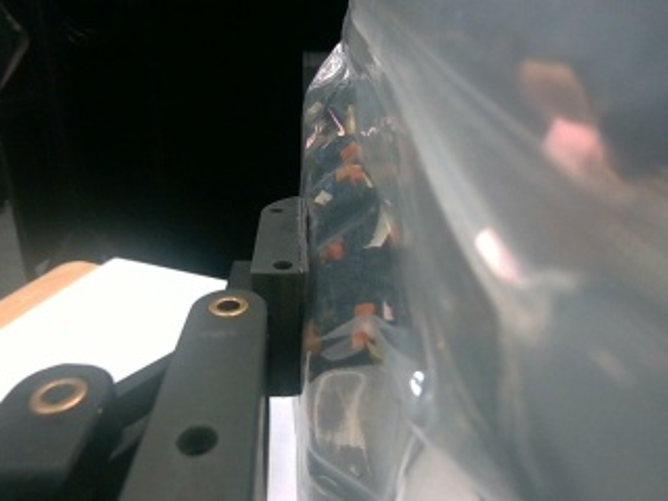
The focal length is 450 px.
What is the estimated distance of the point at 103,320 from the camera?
475 mm

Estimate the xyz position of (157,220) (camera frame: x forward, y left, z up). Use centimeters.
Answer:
(135.3, 53.8, 9.2)

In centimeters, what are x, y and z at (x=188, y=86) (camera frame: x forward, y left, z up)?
(120.2, 39.3, 44.3)

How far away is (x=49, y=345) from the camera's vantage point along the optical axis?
0.432 meters

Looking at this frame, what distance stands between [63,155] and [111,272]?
0.910 metres

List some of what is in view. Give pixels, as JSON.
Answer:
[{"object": "bag", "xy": [518, 259]}]

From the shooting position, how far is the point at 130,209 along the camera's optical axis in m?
1.364

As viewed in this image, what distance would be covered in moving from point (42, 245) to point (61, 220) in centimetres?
10.5

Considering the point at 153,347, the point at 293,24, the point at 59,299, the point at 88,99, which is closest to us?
the point at 153,347

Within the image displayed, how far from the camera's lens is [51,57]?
1153mm

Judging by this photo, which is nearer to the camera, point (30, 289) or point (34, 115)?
point (30, 289)

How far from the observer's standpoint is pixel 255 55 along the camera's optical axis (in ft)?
3.746

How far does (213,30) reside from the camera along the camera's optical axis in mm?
1142

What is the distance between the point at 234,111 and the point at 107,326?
0.862 meters

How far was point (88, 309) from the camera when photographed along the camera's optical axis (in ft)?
1.601

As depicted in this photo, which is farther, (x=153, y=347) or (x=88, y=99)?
(x=88, y=99)

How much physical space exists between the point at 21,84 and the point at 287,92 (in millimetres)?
727

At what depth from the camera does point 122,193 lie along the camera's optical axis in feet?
4.427
